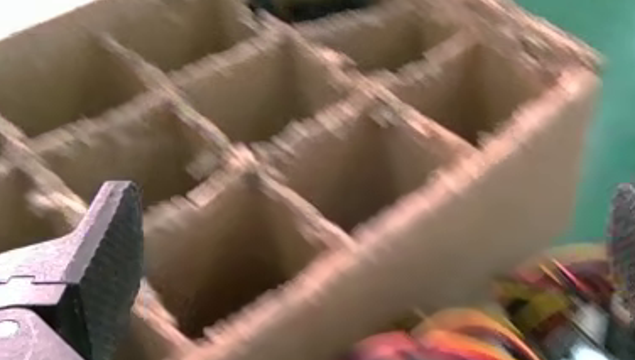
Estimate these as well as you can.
Question: depth check: the box at x=179, y=174 beyond the spot at x=453, y=200?
Answer: Yes

Question: How far away from the viewer does the spot at x=482, y=41 sit?
Answer: 48 cm or so.

Question: Tell me if the spot at x=551, y=239 is farther away than the spot at x=230, y=217.
Answer: Yes

Question: Camera distance of the spot at x=159, y=78?
Answer: Approximately 45 cm.

Question: Is the separation between the spot at x=372, y=171 and the camera under 22 cm?
Answer: No

Question: I need the actual distance from the box at x=179, y=174 to the spot at x=482, y=41, not the on-screen one.
Answer: The distance is about 21 cm.

